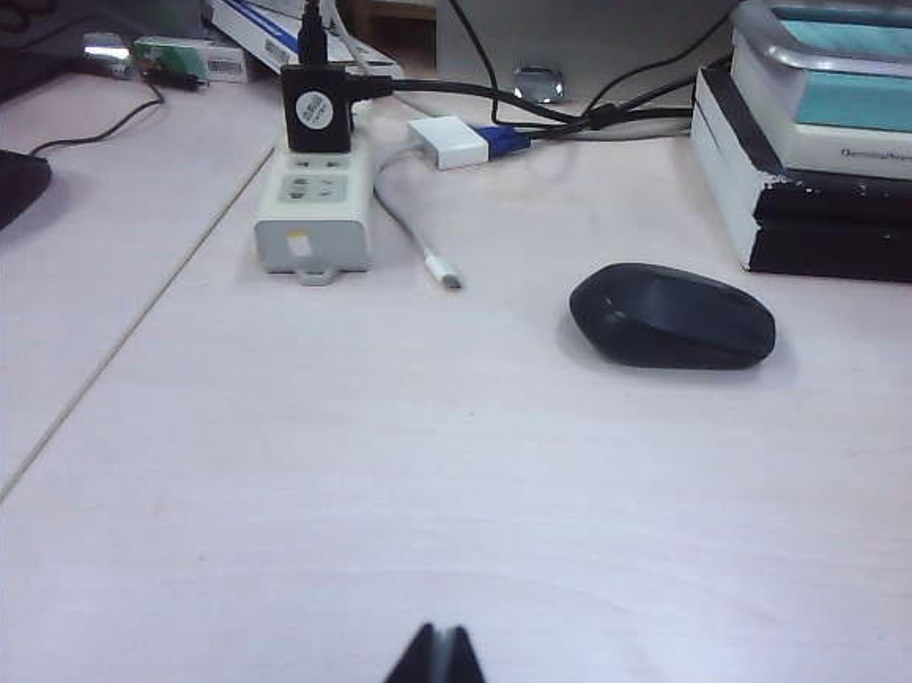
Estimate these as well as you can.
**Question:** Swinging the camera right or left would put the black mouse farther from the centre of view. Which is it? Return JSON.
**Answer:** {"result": "left"}

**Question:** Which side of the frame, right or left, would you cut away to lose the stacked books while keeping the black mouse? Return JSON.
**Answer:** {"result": "right"}

